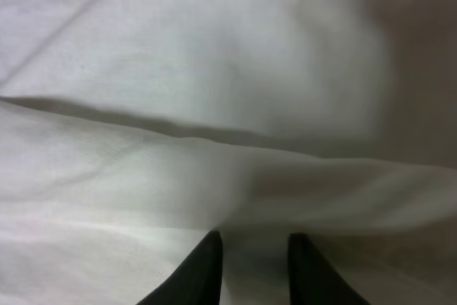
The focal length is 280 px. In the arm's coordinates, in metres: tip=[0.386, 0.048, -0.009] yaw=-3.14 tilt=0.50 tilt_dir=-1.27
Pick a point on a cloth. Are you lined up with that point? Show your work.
Cloth: at (259, 119)
Spot straight below the gripper: (255, 250)
Error right in the picture: about 0.000 m
Error up in the picture: about 0.047 m
Picture right, in the arm's axes = (cos(yaw), sin(yaw)) = (cos(-3.14), sin(-3.14)) = (-1.000, -0.002)
Picture up, in the arm's axes = (-sin(yaw), cos(yaw)) = (0.002, -1.000)
Move = error right * picture right + error up * picture up = 0.000 * (-1.000, -0.002) + 0.047 * (0.002, -1.000) = (0.000, -0.047) m
Goal = tip + move = (0.386, 0.048) + (0.000, -0.047) = (0.386, 0.001) m
Length of the move = sqrt(0.000^2 + (-0.047)^2) = 0.047 m
Lined up (within 0.02 m)? 0.047 >= 0.02, so no
